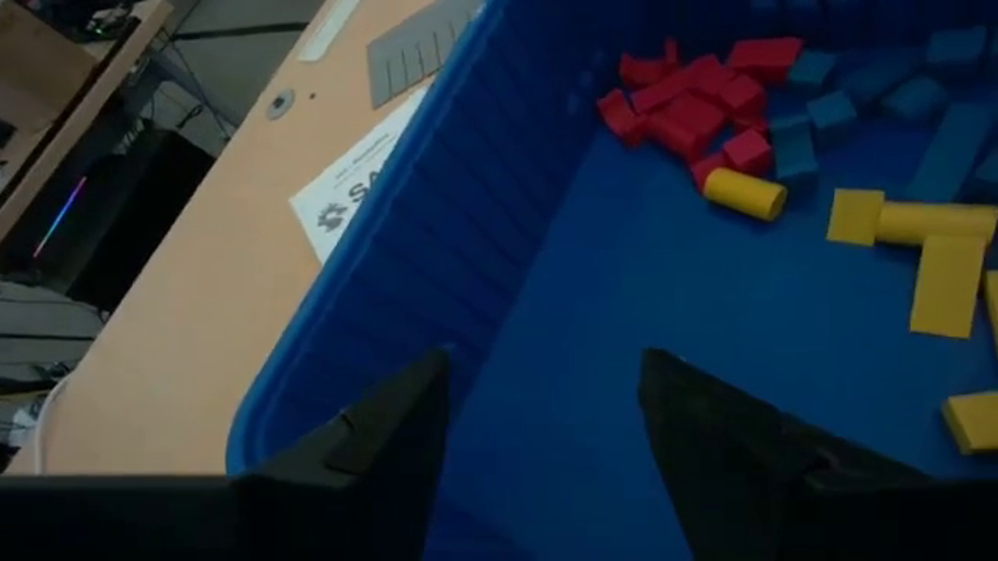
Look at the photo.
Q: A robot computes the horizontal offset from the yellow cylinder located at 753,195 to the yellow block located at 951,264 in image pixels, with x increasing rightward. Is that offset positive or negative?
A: Positive
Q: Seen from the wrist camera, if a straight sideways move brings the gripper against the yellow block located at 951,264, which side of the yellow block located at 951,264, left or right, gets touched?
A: Left
